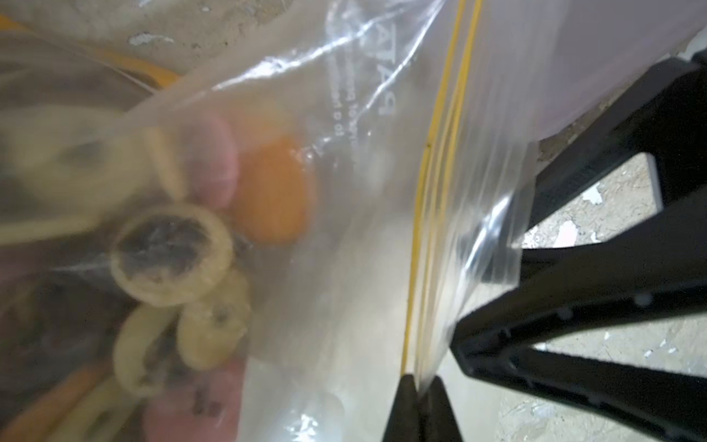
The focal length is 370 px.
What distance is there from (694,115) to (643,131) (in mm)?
12

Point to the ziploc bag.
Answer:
(351, 119)

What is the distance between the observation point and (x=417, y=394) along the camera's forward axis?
87mm

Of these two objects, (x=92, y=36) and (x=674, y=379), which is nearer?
(x=674, y=379)

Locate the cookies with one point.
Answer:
[172,257]

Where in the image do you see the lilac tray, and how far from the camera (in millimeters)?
[608,6], 139 millimeters

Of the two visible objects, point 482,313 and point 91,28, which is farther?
point 91,28

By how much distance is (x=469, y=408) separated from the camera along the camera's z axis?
0.544 ft

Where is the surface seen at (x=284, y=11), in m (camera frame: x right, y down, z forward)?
(-0.024, -0.072, 0.138)

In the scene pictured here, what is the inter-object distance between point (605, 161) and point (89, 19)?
0.17m

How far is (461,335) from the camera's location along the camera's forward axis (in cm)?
8.8

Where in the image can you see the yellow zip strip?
[437, 160]

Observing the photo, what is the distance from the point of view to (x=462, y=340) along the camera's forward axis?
0.288ft

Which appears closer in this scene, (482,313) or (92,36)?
(482,313)

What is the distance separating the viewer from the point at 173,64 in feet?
0.46

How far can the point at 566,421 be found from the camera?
17.1 cm

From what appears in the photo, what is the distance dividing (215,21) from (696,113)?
0.15 m

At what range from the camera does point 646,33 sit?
0.14 meters

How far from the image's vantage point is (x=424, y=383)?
9.0 centimetres

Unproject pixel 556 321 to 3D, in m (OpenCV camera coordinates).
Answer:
(0.042, 0.020, 0.072)
